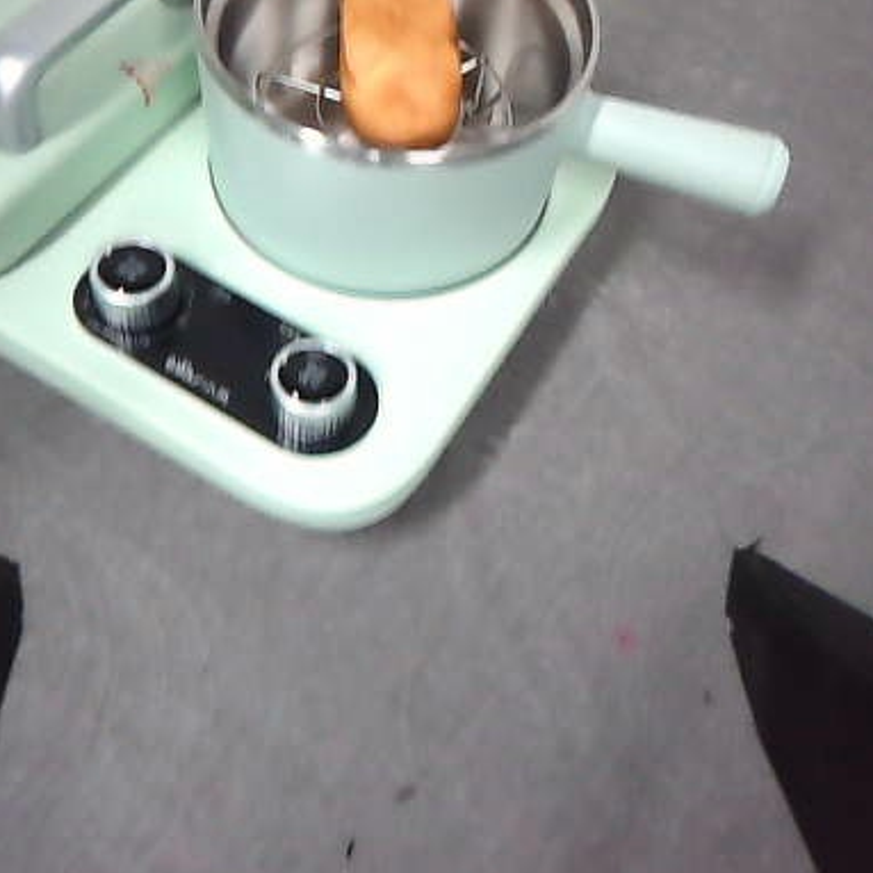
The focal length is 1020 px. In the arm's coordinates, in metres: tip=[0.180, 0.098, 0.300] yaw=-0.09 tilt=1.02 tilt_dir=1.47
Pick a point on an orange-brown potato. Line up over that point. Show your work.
Orange-brown potato: at (397, 23)
Going straight down, the gripper lands: below the picture
Offset right in the picture ≈ 0.010 m
Offset up in the picture ≈ 0.288 m
Picture right, in the arm's axes = (cos(yaw), sin(yaw)) = (cos(-0.09), sin(-0.09)) = (0.996, -0.090)
Picture up, in the arm's axes = (-sin(yaw), cos(yaw)) = (0.090, 0.996)
Move = offset right × picture right + offset up × picture up = 0.010 × (0.996, -0.090) + 0.288 × (0.090, 0.996) = (0.036, 0.286) m
Target = tip + move = (0.180, 0.098) + (0.036, 0.286) = (0.216, 0.384) m
Length of the move = √(0.036² + 0.286²) = 0.288 m
Lined up before moving (within 0.02 m)? 0.288 ≥ 0.02, so no
